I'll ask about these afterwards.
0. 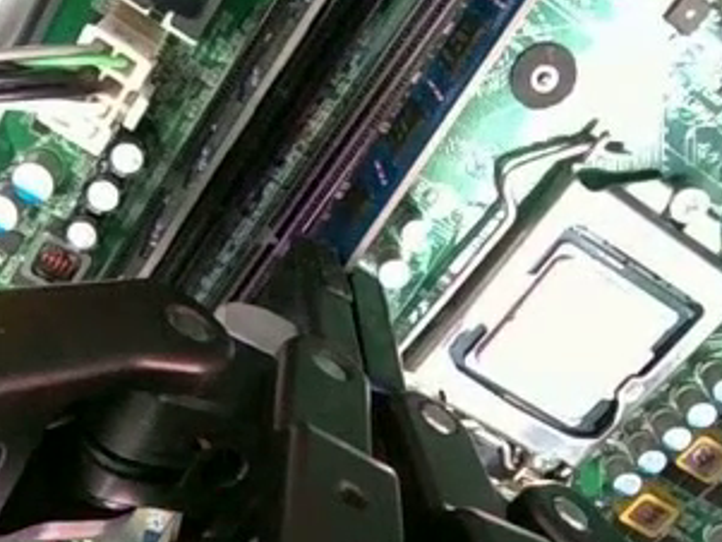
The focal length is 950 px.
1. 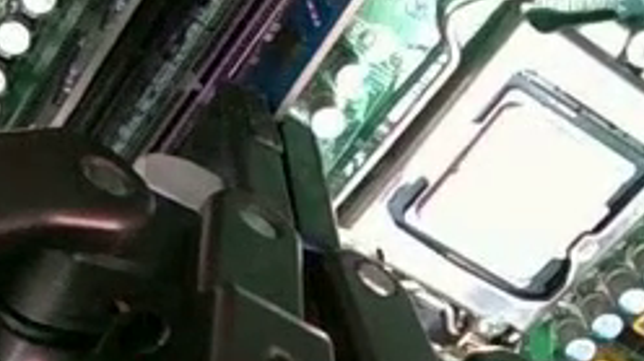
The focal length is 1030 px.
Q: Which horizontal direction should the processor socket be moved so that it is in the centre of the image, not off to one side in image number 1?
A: left
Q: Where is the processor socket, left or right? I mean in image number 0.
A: right
